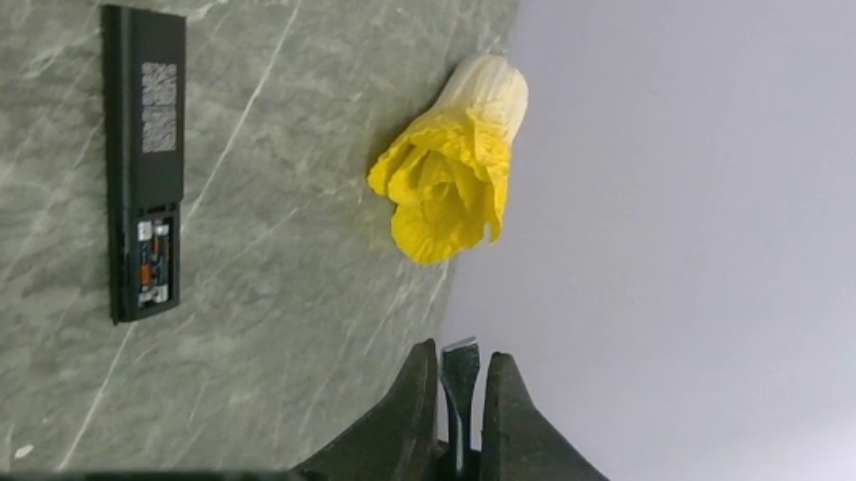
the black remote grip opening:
1.4 in.
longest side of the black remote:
5.8 in.
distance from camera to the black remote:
11.9 in.
